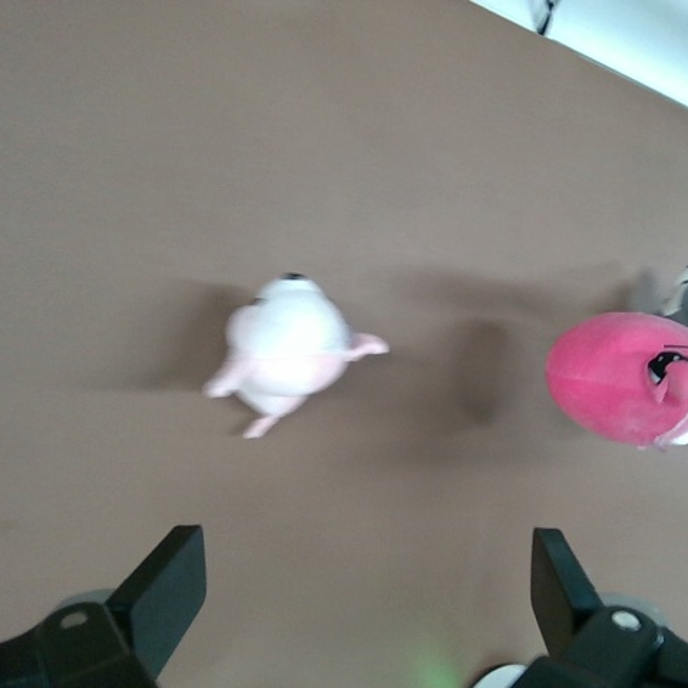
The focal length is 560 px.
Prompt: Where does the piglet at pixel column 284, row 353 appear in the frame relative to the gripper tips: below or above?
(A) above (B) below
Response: A

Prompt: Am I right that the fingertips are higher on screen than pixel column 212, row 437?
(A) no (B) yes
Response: A

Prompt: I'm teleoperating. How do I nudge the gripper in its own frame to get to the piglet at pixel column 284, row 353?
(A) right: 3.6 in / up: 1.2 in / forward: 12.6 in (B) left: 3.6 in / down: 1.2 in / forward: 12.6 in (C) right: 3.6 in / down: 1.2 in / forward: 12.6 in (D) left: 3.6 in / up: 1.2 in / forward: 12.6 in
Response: D

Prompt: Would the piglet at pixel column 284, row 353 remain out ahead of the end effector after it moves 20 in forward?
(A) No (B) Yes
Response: A

